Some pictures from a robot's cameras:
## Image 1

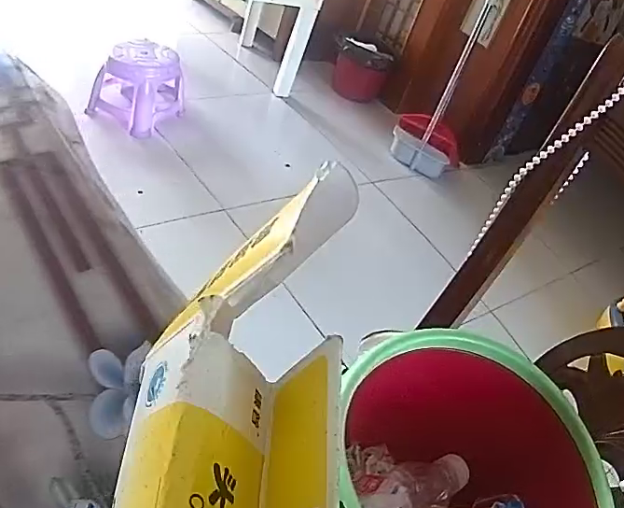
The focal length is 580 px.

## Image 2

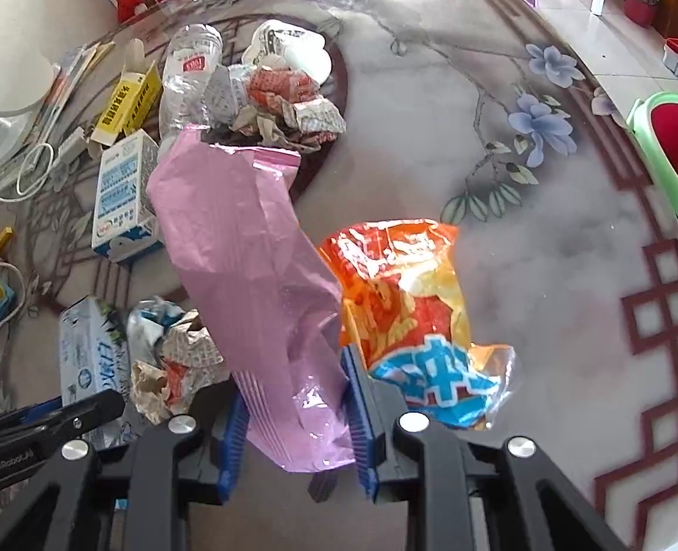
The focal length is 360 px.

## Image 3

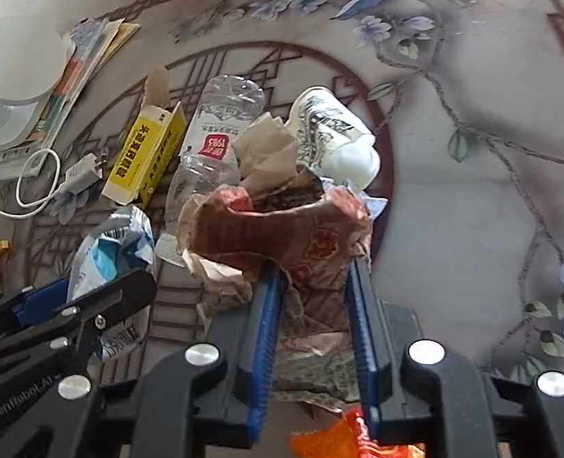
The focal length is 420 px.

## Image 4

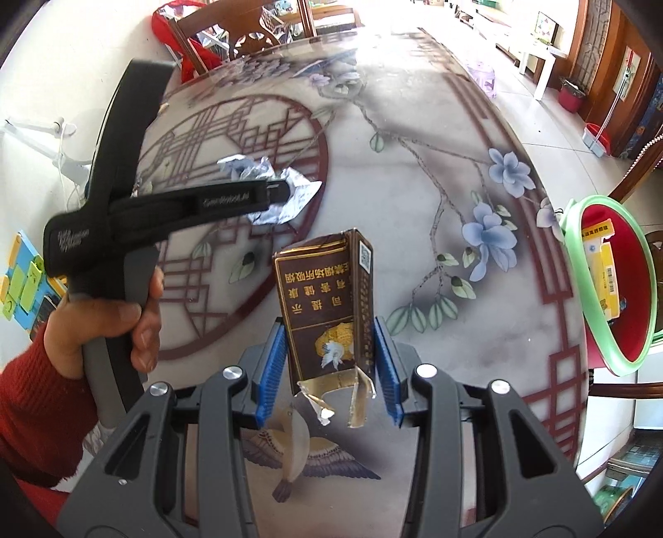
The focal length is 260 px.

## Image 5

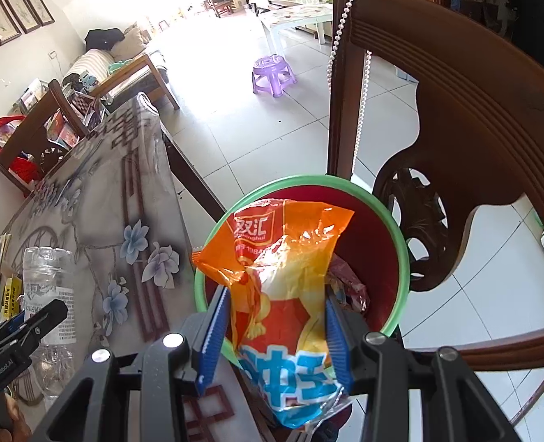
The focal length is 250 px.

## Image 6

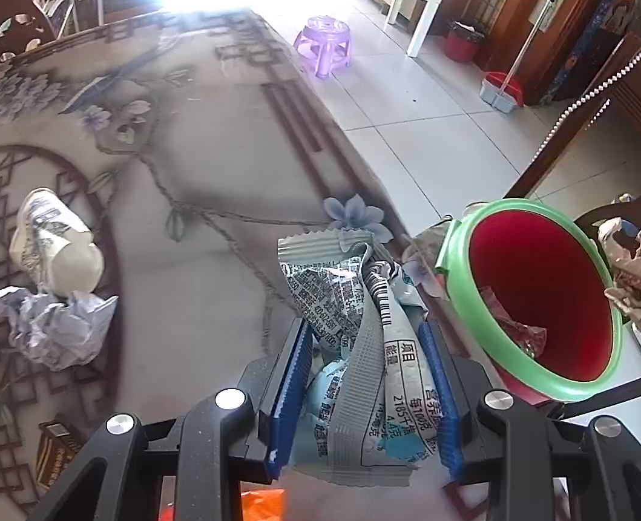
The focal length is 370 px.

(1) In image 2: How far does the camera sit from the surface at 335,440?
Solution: 0.11 meters
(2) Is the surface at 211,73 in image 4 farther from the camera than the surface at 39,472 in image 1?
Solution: Yes
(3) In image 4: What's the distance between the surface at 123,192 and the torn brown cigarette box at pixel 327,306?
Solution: 0.11 meters
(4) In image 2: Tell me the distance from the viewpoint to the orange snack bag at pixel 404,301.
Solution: 0.14 meters
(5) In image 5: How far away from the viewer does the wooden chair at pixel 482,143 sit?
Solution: 0.14 meters
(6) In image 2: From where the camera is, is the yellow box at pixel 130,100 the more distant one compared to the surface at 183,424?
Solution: Yes
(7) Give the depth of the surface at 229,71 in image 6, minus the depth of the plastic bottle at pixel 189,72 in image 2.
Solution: 0.13 meters
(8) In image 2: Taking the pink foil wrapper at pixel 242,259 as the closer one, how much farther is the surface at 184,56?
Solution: 0.19 meters
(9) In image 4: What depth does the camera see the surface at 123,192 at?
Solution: 0.08 meters
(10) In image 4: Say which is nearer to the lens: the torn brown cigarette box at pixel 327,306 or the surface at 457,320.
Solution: The torn brown cigarette box at pixel 327,306
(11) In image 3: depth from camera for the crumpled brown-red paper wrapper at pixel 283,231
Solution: 0.12 meters
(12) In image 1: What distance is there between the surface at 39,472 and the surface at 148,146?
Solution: 1.60 meters
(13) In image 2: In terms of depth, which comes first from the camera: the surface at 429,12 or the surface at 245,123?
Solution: The surface at 245,123
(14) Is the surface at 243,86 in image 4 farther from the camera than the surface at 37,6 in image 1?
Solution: No
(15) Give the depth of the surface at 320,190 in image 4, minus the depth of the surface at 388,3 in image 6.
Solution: -1.93 meters
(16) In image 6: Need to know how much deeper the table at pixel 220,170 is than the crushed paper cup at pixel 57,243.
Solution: 0.11 meters
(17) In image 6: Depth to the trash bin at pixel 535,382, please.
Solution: 0.27 meters
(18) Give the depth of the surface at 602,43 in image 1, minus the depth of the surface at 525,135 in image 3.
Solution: 2.09 meters
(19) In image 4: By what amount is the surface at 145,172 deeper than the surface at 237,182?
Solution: 0.23 meters
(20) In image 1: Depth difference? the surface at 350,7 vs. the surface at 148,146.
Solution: 0.75 meters
